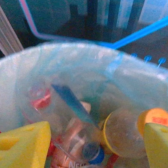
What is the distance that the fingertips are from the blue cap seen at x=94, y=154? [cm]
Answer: 15.2 cm
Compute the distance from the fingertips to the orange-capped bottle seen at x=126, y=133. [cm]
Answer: 10.4 cm
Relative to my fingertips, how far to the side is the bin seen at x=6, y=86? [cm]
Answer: 10.9 cm left
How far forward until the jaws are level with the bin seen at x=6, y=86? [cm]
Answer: 8.4 cm
